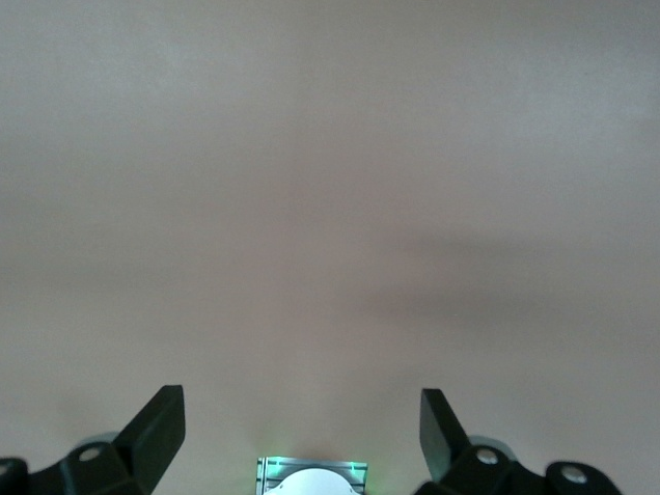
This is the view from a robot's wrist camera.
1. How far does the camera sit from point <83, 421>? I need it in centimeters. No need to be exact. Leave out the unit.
67
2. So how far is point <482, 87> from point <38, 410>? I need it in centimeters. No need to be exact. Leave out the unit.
85
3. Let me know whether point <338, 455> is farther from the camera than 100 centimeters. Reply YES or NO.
NO.
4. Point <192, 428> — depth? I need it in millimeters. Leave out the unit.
678
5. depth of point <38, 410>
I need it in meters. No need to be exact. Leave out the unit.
0.66
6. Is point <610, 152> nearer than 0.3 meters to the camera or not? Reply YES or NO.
NO.
